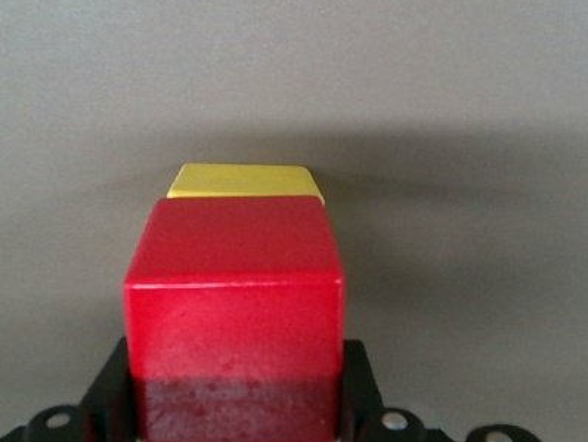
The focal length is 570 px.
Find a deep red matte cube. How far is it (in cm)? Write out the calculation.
Pixel: (234, 283)
Endpoints: (128, 325), (342, 320)
Size in pixels = √((342 - 128)² + (325 - 320)²) = 214 px
Physical size ≈ 4.9 cm
Distance = focal length × physical size / size in pixels = 570 × 4.9 / 214 = 13.1 cm
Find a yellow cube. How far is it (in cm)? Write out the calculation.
Pixel: (198, 179)
Endpoints: (175, 179), (315, 184)
Size in pixels = √((315 - 175)² + (184 - 179)²) = 140 px
Physical size ≈ 5.0 cm
Distance = focal length × physical size / size in pixels = 570 × 5.0 / 140 = 20.4 cm
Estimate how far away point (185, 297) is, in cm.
12.7
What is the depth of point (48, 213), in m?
0.224
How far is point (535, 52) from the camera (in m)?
0.221
